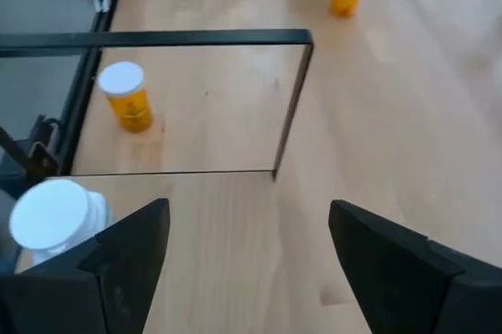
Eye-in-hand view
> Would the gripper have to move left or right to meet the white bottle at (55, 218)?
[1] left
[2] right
1
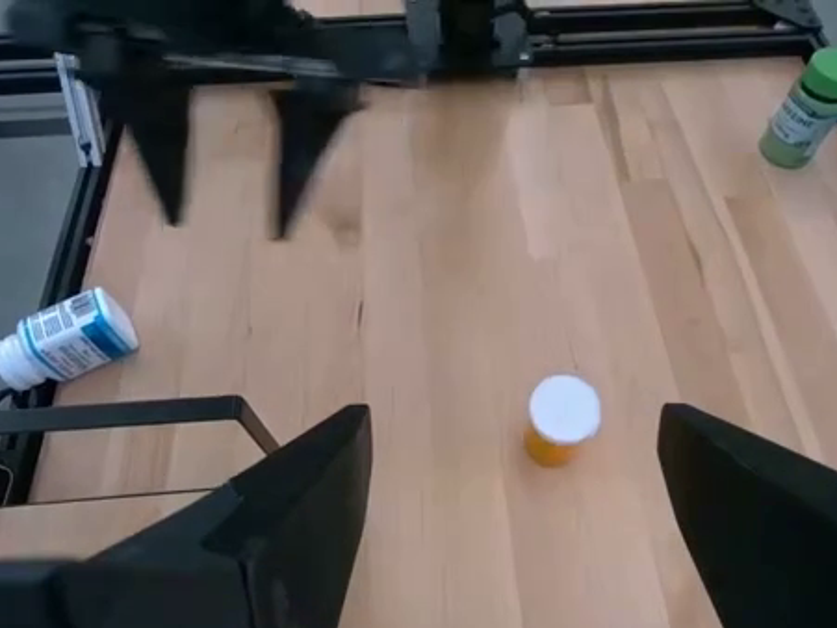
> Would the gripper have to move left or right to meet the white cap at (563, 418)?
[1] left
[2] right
2
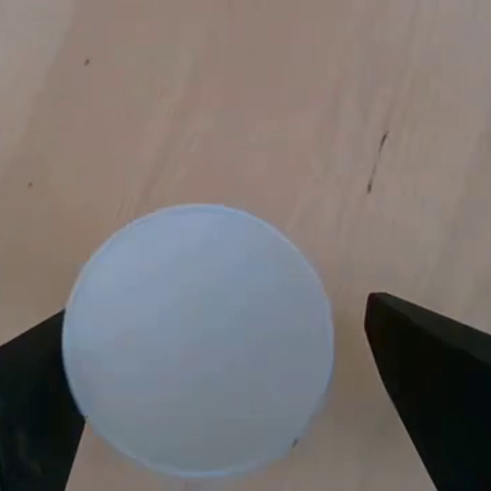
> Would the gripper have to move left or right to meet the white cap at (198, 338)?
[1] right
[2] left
2
